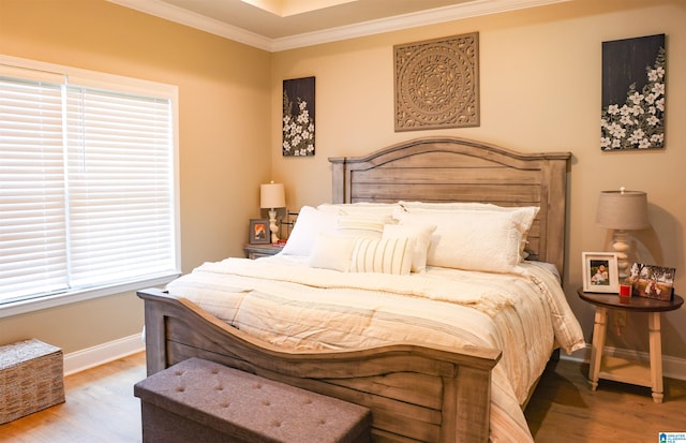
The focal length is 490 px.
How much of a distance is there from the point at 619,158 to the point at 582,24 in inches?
36.7

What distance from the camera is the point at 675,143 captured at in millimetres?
3053

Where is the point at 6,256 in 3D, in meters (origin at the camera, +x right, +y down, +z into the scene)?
(-1.99, 0.21, 2.92)

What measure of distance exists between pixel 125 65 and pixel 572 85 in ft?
10.2

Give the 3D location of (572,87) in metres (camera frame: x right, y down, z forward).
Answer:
(1.57, -0.91, 3.35)

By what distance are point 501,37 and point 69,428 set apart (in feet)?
12.0

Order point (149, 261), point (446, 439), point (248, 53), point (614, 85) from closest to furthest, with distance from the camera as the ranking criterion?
point (446, 439) → point (614, 85) → point (149, 261) → point (248, 53)

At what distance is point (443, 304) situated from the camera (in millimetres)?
2145

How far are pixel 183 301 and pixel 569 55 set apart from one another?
2.94 m

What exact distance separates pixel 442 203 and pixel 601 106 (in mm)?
1248

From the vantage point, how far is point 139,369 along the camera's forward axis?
130 inches

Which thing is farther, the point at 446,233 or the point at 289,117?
the point at 289,117

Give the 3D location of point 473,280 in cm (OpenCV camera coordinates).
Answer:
(72, 32, 271)

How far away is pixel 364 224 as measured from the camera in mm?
3271

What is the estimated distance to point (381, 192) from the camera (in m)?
4.08

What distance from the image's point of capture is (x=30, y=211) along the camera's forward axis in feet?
9.85

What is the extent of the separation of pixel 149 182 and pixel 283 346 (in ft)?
6.90

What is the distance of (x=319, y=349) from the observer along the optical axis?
209 cm

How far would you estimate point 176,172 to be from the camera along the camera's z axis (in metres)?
3.85

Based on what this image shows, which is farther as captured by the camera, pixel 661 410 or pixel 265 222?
pixel 265 222

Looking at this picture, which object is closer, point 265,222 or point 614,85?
point 614,85

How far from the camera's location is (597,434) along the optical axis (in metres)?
2.42

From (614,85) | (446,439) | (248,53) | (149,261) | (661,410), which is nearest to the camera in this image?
(446,439)
